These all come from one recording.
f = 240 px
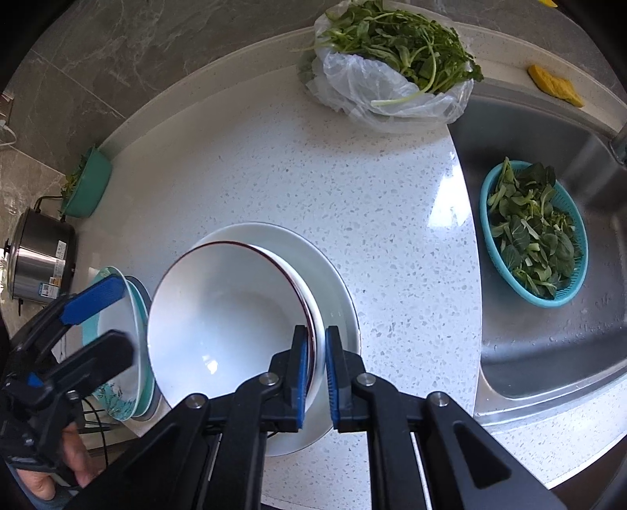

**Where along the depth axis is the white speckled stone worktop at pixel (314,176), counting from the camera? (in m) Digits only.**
0.222

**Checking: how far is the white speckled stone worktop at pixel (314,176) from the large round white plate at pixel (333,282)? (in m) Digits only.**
0.128

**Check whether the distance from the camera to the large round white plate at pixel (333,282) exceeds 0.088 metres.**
yes

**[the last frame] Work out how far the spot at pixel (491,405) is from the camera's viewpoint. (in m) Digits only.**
0.159

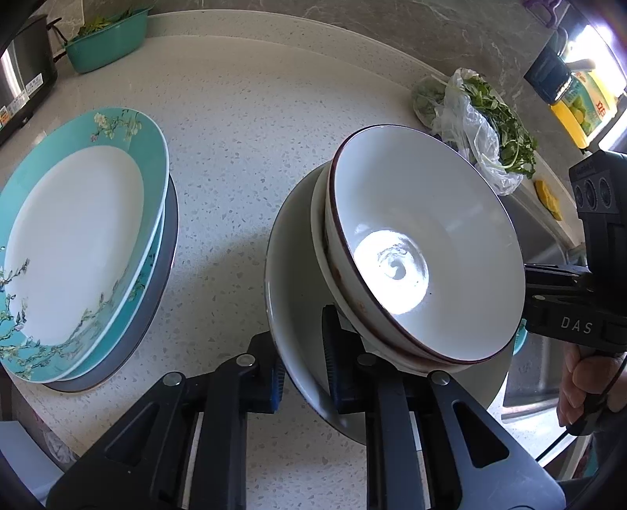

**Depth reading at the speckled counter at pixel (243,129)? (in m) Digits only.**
0.232

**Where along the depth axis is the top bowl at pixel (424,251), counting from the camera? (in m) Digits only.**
0.145

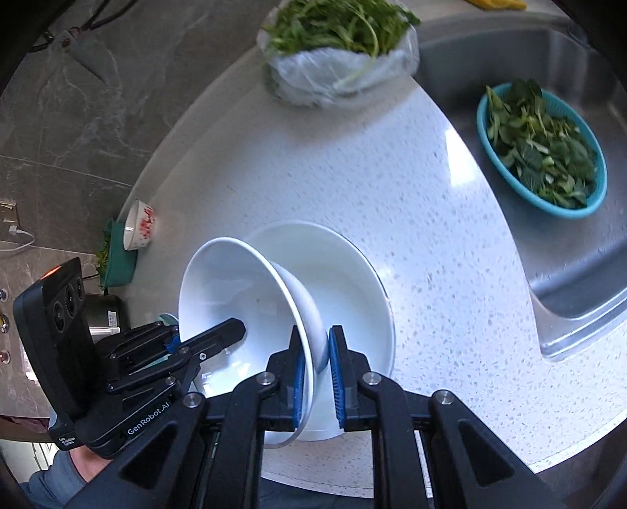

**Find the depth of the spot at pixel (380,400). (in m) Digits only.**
0.065

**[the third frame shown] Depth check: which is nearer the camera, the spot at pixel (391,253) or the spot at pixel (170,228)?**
spot at pixel (391,253)

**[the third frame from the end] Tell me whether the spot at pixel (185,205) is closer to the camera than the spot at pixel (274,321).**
no

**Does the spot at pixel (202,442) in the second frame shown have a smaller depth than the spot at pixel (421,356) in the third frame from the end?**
yes

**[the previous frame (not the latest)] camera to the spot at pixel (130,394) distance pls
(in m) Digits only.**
0.118

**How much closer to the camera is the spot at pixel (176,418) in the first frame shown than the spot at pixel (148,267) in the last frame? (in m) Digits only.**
0.401

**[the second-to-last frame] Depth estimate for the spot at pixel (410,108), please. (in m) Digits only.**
0.351

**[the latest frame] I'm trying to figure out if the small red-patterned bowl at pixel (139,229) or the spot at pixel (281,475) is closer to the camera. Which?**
spot at pixel (281,475)

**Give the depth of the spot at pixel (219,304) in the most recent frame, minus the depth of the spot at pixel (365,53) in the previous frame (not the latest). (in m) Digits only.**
-0.193

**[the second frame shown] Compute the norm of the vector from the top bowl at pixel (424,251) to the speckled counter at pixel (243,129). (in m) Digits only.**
0.212

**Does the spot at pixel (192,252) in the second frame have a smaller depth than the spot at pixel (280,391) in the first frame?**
no

